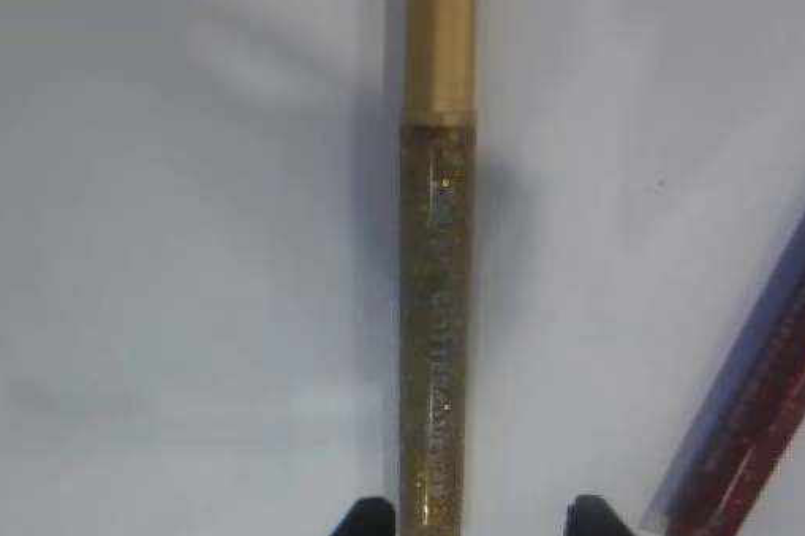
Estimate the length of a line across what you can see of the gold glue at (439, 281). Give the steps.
Actual span ≈ 1.4 cm
Edge pixels: (400, 281), (469, 281)
Apparent span = 469 − 400 = 69 px
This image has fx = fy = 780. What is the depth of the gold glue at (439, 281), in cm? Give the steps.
Distance = focal length × actual span / apparent span = 780 × 1.4 / 69 = 15.8 cm
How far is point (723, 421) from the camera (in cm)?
17.5
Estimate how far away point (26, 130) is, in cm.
14.2
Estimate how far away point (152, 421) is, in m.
0.165
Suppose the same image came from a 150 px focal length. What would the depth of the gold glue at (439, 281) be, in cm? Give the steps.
Distance = focal length × actual span / apparent span = 150 × 1.4 / 69 = 3.0 cm
